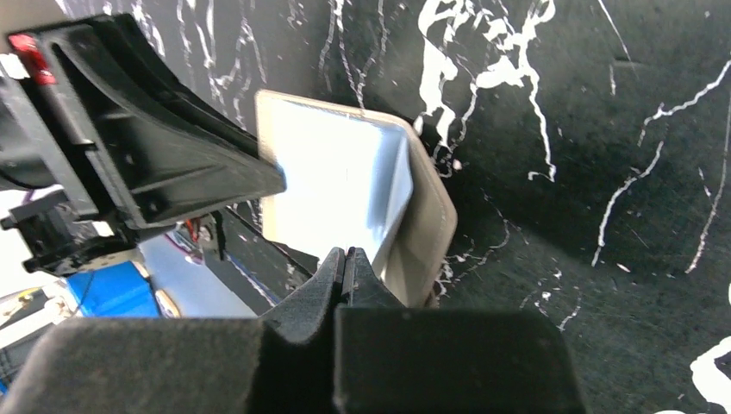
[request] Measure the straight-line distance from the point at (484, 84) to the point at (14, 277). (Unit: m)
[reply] 0.430 m.
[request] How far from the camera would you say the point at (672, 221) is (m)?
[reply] 0.128 m.
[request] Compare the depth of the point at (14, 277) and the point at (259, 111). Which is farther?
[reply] The point at (14, 277).
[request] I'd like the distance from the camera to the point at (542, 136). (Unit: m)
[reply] 0.147 m.
